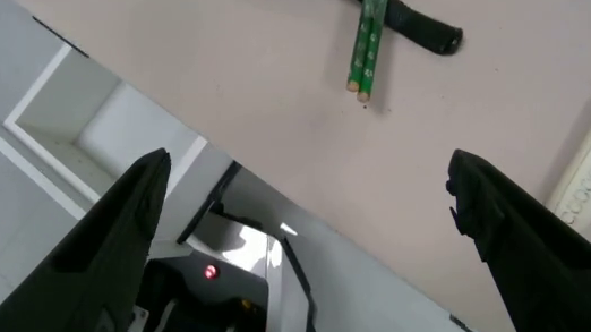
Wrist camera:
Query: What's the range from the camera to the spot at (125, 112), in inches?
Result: 28.6
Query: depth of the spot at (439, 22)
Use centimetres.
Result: 24.0
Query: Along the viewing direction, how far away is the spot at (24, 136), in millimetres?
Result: 606
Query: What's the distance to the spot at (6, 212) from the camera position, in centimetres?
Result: 113.9
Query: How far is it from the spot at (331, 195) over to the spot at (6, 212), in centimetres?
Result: 131.9
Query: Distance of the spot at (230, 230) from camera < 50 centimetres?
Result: no
